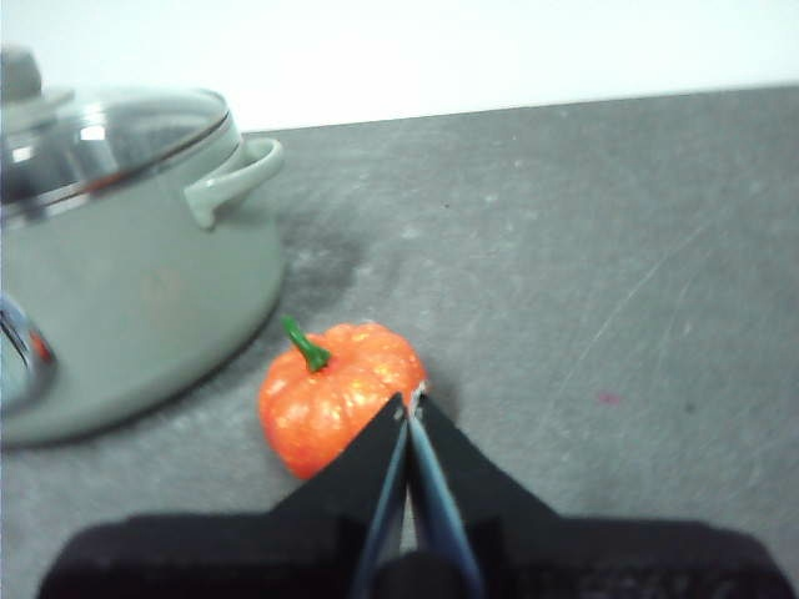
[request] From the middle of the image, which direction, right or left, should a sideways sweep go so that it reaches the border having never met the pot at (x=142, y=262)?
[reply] right
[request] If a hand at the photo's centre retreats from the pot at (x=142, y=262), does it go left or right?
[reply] right
